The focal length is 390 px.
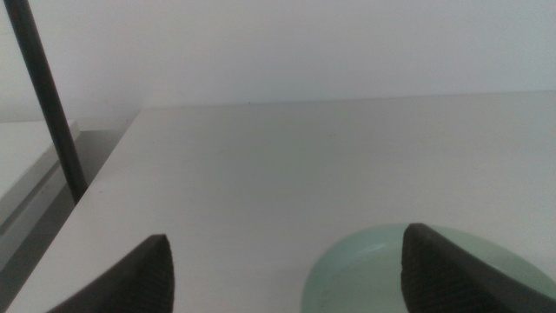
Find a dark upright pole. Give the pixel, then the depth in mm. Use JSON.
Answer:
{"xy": [48, 96], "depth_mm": 376}

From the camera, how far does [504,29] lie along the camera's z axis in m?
0.577

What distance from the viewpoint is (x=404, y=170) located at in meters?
0.445

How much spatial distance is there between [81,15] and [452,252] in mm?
603

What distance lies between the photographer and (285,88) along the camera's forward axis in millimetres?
616

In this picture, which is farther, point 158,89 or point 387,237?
point 158,89

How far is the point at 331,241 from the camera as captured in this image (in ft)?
1.147

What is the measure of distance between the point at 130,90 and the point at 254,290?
0.428 meters

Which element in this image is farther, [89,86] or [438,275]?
[89,86]

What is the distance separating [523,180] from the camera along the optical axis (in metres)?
0.420

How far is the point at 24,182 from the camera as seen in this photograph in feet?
1.547

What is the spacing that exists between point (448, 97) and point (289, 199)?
372 millimetres

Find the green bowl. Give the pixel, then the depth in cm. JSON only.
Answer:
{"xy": [381, 278], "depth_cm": 31.1}

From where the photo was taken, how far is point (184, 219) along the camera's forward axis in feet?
1.266

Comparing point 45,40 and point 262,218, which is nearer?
point 262,218

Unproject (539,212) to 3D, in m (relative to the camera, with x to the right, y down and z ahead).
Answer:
(0.246, 0.053, 0.371)

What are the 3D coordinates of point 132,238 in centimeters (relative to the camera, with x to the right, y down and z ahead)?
(-13.4, 7.6, 36.5)

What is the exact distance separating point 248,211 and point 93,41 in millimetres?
375

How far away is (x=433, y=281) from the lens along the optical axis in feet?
0.321
